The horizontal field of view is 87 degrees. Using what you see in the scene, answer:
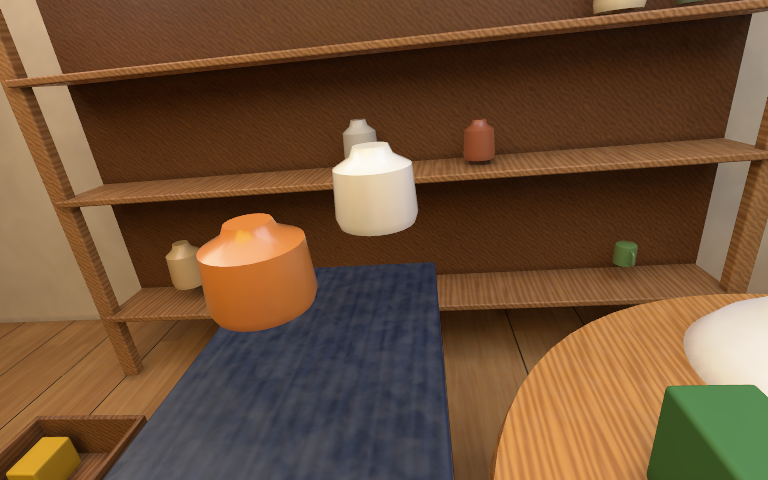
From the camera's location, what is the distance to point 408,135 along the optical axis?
183.6cm

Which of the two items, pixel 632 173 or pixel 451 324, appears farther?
pixel 451 324

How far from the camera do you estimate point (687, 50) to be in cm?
162.1

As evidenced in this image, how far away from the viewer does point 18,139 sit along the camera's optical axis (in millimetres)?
2298

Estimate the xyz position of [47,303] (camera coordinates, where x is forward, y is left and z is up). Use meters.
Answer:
(2.742, 2.278, -0.430)

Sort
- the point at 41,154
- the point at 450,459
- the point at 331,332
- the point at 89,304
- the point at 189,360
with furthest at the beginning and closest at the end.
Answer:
the point at 89,304 → the point at 189,360 → the point at 41,154 → the point at 331,332 → the point at 450,459

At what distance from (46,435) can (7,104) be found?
73.68 inches

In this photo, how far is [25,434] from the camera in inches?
52.41

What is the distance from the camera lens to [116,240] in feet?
8.224

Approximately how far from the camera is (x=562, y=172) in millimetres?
1552

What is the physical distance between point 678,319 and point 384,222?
2.575ft

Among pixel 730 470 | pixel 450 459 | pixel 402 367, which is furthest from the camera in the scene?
pixel 402 367

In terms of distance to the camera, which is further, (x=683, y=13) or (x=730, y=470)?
(x=683, y=13)

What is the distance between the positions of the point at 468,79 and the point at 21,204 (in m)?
2.706

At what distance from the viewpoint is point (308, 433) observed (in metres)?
0.704

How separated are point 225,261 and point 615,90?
5.825ft

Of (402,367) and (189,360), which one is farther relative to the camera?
(189,360)

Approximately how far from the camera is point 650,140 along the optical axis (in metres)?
1.764

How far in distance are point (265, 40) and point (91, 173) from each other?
1.417 metres

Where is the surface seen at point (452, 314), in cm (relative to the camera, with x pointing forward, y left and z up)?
(242.5, -41.0, -44.6)

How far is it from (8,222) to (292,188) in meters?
2.139

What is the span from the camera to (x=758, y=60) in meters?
1.864

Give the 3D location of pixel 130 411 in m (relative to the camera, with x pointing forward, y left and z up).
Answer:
(1.926, 1.205, -0.816)
